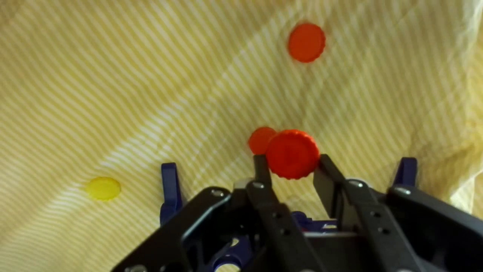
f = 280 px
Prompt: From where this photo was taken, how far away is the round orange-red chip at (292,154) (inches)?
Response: 6.1

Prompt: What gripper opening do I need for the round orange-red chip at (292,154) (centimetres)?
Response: 2.9

